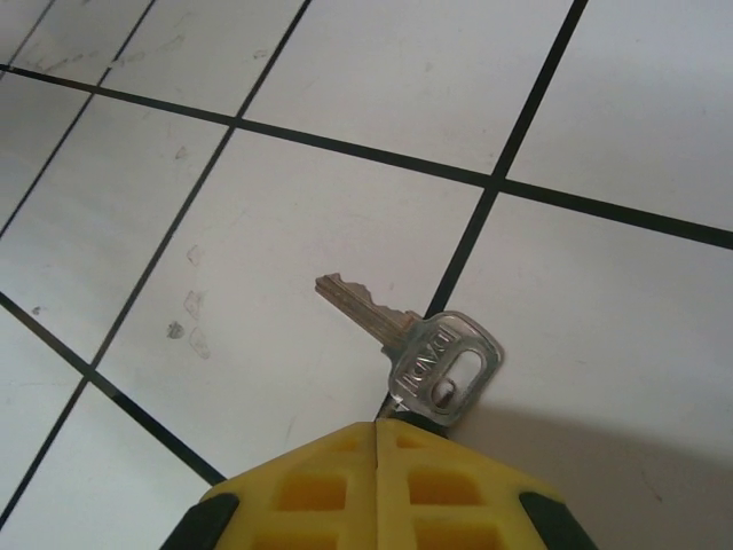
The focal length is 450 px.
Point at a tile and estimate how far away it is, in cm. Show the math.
Position in the image: (230, 350)
Edge pixels: (200, 454), (367, 161)
Size in pixels = sqrt((367 - 200)^2 + (454 - 161)^2) = 337 px
Real size ≈ 9.5 cm
Distance = focal length * real size / size in pixels = 450 * 9.5 / 337 = 12.7 cm
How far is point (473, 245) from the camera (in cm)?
11.2
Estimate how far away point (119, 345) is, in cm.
14.8
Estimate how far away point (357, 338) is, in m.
0.12
